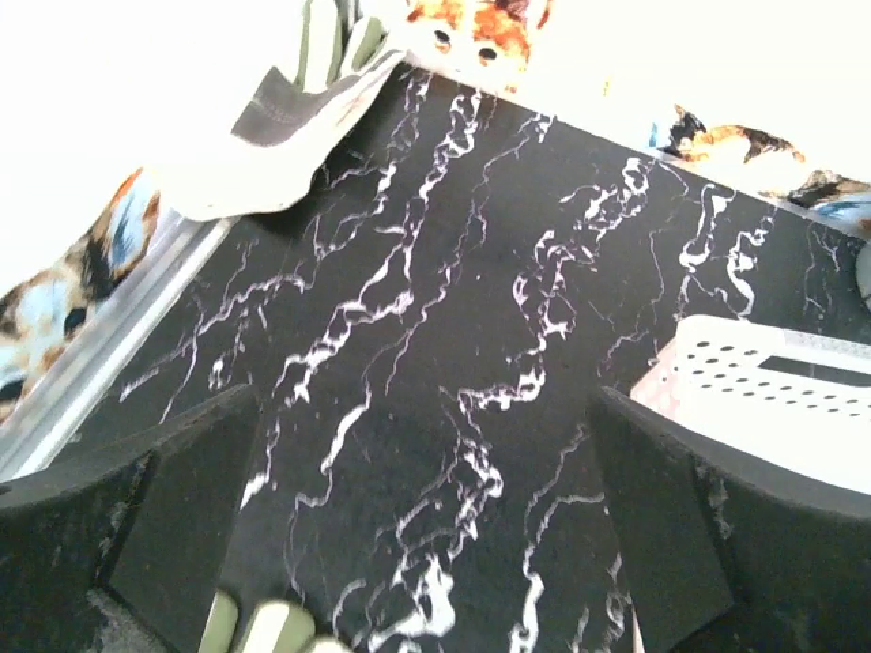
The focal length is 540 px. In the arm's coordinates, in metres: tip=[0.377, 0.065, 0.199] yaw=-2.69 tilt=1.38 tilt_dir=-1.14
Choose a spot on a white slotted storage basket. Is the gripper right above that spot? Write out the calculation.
White slotted storage basket: at (806, 425)
Where the gripper would land: (381, 517)
Error right in the picture ≈ 0.287 m
Error up in the picture ≈ 0.067 m
Picture right, in the arm's axes = (cos(yaw), sin(yaw)) = (cos(-2.69), sin(-2.69)) = (-0.900, -0.436)
Picture up, in the arm's axes = (-sin(yaw), cos(yaw)) = (0.436, -0.900)
Move = error right × picture right + error up × picture up = 0.287 × (-0.900, -0.436) + 0.067 × (0.436, -0.900) = (-0.229, -0.185) m
New position = tip + move = (0.377, 0.065) + (-0.229, -0.185) = (0.148, -0.120) m
Distance to move = √((-0.229)² + (-0.185)²) = 0.294 m
Lined up (within 0.02 m)? 0.294 ≥ 0.02, so no
